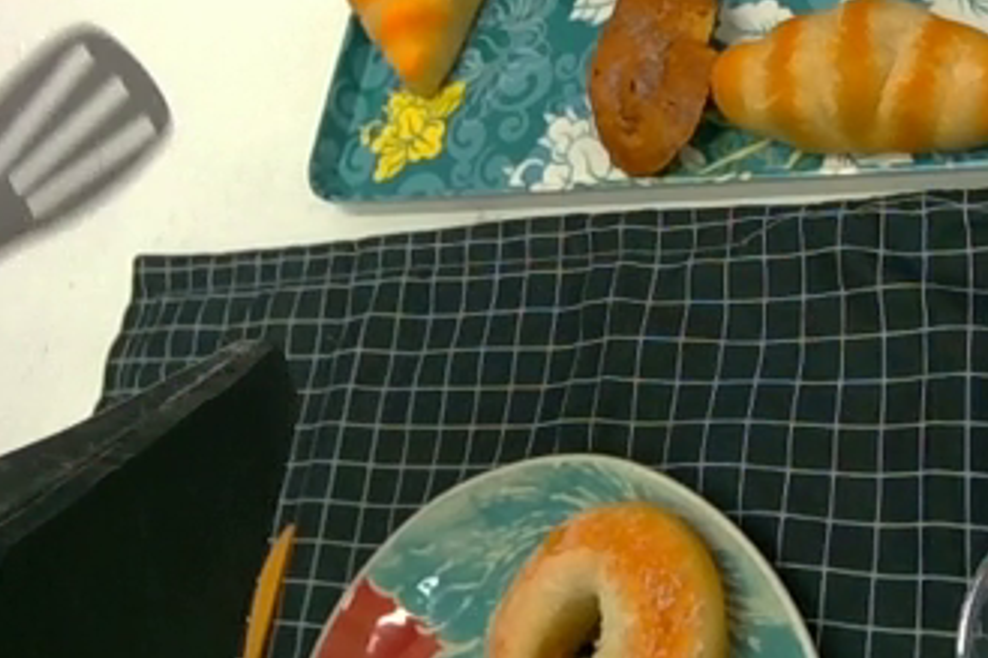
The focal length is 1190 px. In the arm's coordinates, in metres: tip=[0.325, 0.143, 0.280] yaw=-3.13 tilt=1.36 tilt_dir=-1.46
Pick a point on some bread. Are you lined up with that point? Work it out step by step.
Bread: at (605, 644)
Going straight down, the gripper lands at: (978, 596)
Gap right in the picture ≈ -0.130 m
Gap up in the picture ≈ 0.001 m
Picture right, in the arm's axes = (cos(yaw), sin(yaw)) = (cos(-3.13), sin(-3.13)) = (-1.000, -0.012)
Picture up, in the arm's axes = (-sin(yaw), cos(yaw)) = (0.012, -1.000)
Move = gap right · picture right + gap up · picture up = -0.130 · (-1.000, -0.012) + 0.001 · (0.012, -1.000) = (0.130, 0.001) m
Target = tip + move = (0.325, 0.143) + (0.130, 0.001) = (0.455, 0.144) m
Length of the move = √(0.130² + 0.001²) = 0.130 m
Lined up (within 0.02 m)? 0.130 ≥ 0.02, so no
